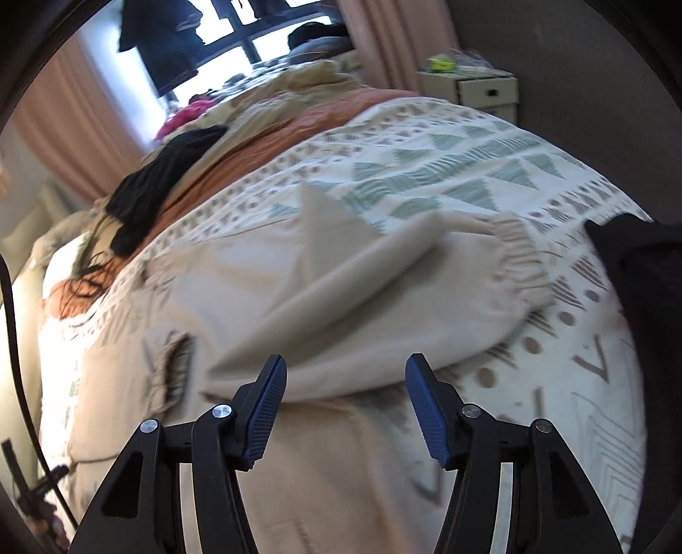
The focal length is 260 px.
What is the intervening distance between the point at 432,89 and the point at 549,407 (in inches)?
55.77

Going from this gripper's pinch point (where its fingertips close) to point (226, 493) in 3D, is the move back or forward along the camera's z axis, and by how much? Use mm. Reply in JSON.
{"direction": "back", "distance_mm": 85}

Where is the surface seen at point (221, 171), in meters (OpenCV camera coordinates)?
(-0.349, -0.346, 0.624)

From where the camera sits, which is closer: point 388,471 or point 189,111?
point 388,471

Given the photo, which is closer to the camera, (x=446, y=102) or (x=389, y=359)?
(x=389, y=359)

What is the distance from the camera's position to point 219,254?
0.392 meters

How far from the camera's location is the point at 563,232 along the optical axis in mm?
209

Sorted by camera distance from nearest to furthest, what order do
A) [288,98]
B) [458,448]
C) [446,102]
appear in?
[458,448], [446,102], [288,98]

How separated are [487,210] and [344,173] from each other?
0.813 feet

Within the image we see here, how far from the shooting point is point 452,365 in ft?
0.606

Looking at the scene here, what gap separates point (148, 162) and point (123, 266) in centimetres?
74.1

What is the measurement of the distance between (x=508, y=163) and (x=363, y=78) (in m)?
1.254

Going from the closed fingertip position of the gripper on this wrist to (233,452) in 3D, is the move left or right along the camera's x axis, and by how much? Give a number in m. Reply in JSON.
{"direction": "left", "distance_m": 0.033}

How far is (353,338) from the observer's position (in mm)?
197

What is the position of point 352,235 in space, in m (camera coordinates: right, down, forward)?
(0.008, -0.057, 0.254)

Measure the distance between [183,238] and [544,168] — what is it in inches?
28.29

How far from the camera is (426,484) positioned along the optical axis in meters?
0.140

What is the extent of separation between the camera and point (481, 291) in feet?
0.631

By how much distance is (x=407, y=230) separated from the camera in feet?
0.731

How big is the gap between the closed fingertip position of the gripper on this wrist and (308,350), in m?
0.073

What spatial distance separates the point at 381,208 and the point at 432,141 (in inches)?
8.35

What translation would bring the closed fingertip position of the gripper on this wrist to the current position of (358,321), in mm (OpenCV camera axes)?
(10, -15, 74)

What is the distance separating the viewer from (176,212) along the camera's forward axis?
2.007 feet

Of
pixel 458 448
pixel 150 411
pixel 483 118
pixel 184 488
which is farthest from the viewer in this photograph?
pixel 483 118

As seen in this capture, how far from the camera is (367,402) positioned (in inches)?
7.22

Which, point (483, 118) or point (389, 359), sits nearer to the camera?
point (389, 359)

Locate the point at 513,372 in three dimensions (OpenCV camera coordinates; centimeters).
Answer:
(12.7, 5.9, 16.1)
